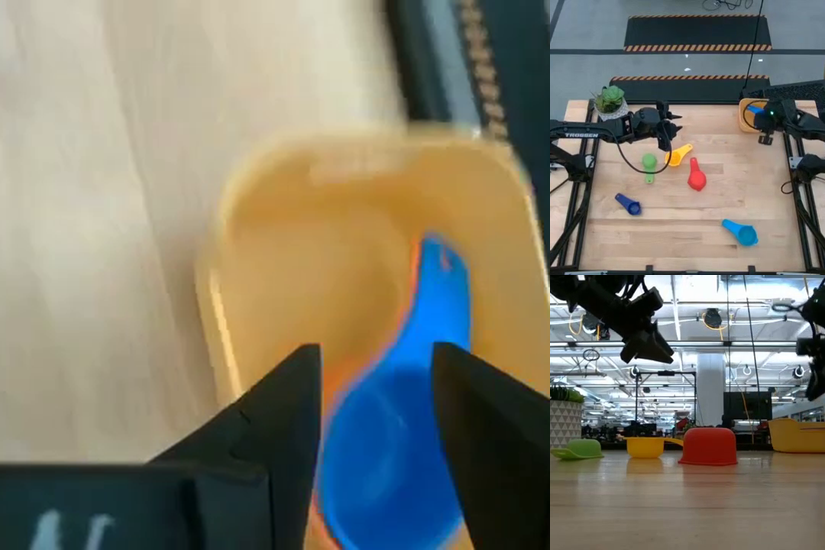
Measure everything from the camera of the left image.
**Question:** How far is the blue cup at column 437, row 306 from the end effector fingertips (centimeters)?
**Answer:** 10.6 cm

